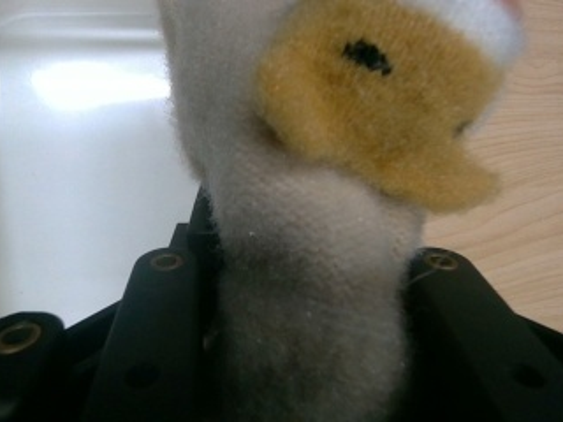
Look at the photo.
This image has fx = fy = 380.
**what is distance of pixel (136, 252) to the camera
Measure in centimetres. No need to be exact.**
22 centimetres

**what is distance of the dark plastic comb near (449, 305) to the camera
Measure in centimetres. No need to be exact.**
I can't spot any dark plastic comb.

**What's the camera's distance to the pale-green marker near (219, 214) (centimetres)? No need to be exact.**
I don't see a pale-green marker.

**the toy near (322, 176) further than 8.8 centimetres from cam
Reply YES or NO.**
NO

